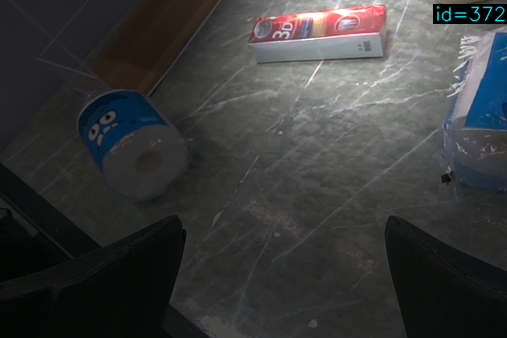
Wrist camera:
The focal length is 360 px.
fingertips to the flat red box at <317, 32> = 40.6 cm
